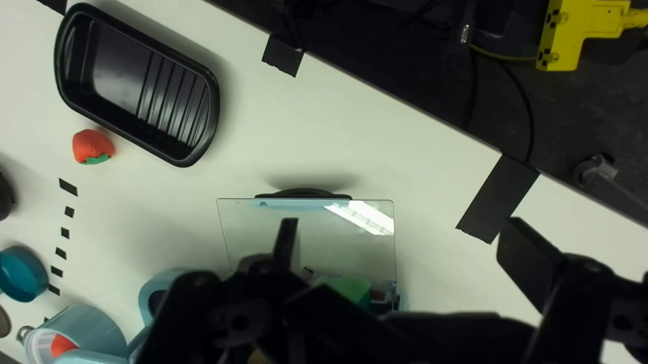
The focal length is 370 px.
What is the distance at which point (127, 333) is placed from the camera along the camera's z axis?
0.757 meters

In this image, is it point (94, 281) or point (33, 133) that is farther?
point (94, 281)

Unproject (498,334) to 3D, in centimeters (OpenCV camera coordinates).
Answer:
(4.1, 3.6, 8.9)

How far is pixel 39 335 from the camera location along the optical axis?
19.73 inches

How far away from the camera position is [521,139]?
119.4 centimetres

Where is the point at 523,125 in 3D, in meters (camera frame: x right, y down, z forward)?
(0.630, -0.186, 1.180)

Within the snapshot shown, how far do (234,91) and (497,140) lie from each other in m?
0.988

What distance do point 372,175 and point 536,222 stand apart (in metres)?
0.213

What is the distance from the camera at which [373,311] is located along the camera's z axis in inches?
19.65

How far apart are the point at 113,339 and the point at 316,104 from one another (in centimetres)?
43.9

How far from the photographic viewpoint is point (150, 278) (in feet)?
2.242

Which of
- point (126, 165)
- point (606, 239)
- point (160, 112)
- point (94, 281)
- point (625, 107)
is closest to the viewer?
point (606, 239)

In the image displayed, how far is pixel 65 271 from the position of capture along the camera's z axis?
0.739m

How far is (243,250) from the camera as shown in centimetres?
60.1

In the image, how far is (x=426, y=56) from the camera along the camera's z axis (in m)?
1.185

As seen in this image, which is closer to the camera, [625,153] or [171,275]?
[171,275]

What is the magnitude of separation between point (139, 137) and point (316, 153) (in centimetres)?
25.9
